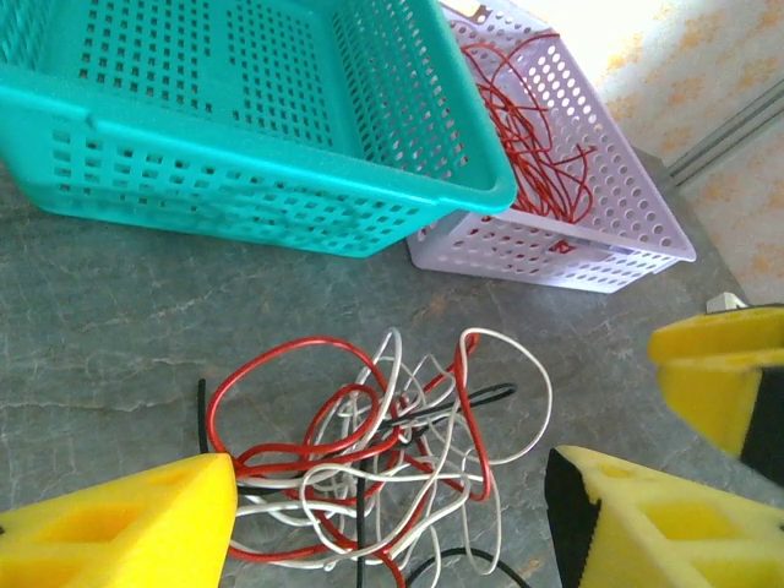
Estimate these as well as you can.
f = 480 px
Sliding the white basket near column 625, row 248 over to the teal basket near column 316, row 125 would move it in the image in this vertical direction: up.
Moving the white basket near column 625, row 248 over to the teal basket near column 316, row 125 requires a horizontal shift in the frame to the left.
